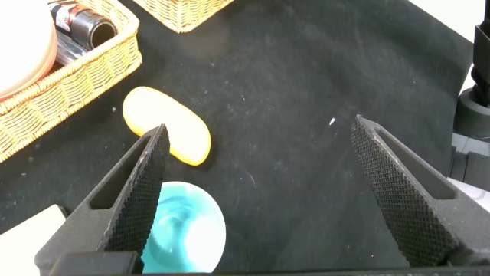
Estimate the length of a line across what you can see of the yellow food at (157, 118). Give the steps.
True size ≈ 11.2 cm
Edge pixels: (125, 99), (210, 149)
Size in the image = sqrt((210 - 125)^2 + (149 - 99)^2) = 99 px
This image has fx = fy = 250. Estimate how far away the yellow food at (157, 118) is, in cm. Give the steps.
Depth = focal length * true size / size in the image = 250 * 11.2 / 99 = 28.3 cm
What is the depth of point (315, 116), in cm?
38.6
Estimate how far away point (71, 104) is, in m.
0.290
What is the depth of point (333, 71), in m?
0.438
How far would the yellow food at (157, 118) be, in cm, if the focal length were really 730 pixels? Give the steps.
Depth = focal length * true size / size in the image = 730 * 11.2 / 99 = 82.6 cm
